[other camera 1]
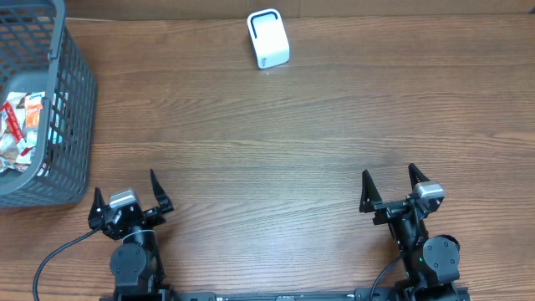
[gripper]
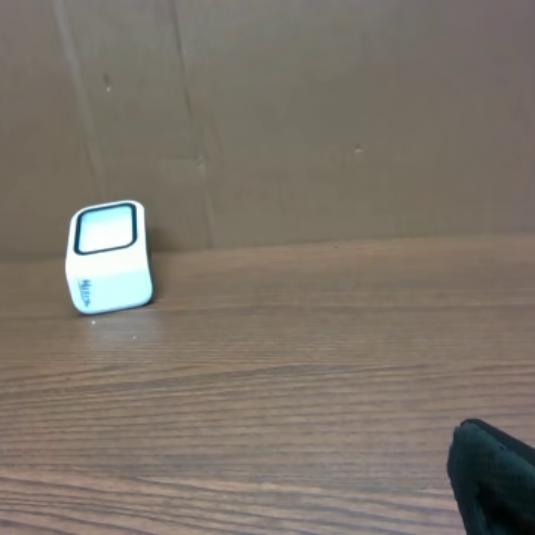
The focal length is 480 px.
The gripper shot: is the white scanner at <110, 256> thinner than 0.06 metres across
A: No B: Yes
A: No

